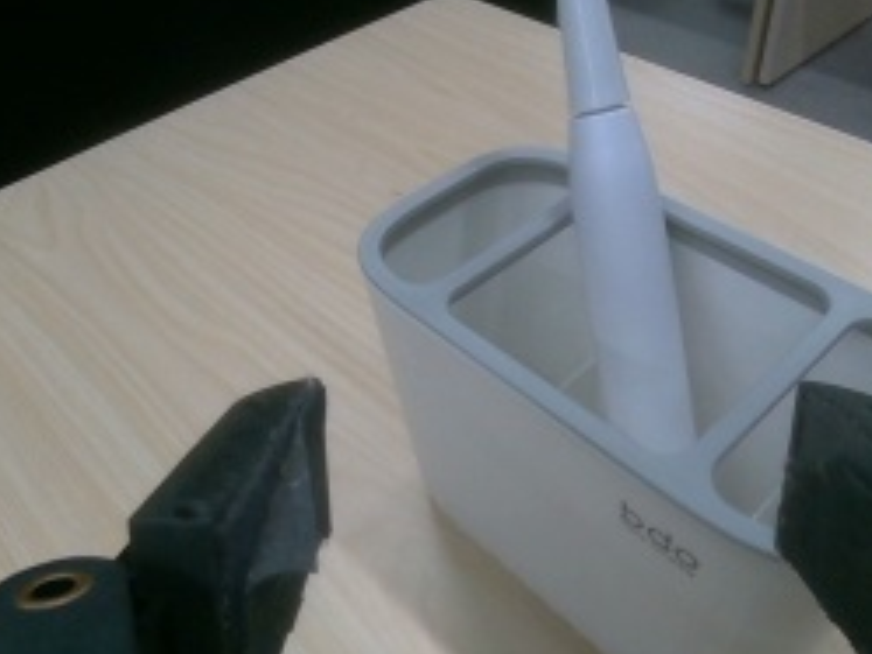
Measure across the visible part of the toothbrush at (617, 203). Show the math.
Real size ≈ 2.2 cm
Endpoints: (576, 210), (659, 197)
Apparent size = √((659 - 576)² + (210 - 197)²) = 84 px
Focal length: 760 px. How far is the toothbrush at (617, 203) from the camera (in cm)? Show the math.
Distance = focal length · real size / apparent size = 760 · 2.2 / 84 = 19.9 cm
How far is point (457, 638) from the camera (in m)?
0.24
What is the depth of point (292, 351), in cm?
33.8
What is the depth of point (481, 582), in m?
0.26
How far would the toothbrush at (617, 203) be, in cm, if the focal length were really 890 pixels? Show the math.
Distance = focal length · real size / apparent size = 890 · 2.2 / 84 = 23.3 cm
